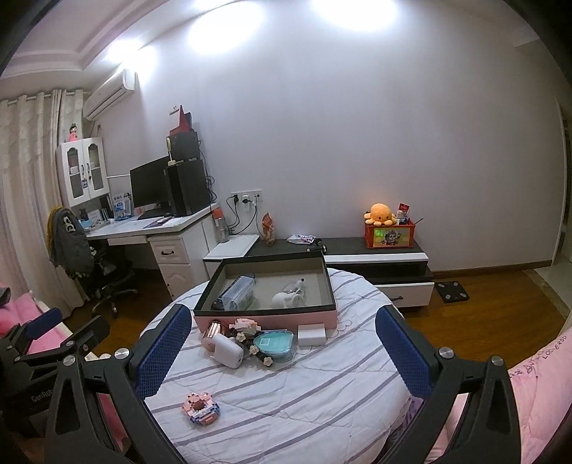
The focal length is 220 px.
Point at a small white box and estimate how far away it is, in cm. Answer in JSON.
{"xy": [312, 334], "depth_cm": 36.7}
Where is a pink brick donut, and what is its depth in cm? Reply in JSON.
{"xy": [200, 409], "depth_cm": 24.0}
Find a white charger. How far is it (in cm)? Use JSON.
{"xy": [229, 352], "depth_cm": 32.9}
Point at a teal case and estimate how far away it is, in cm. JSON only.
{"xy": [274, 343], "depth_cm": 35.1}
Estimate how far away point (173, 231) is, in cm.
123.1
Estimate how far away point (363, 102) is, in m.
1.19
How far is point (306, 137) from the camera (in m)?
1.37
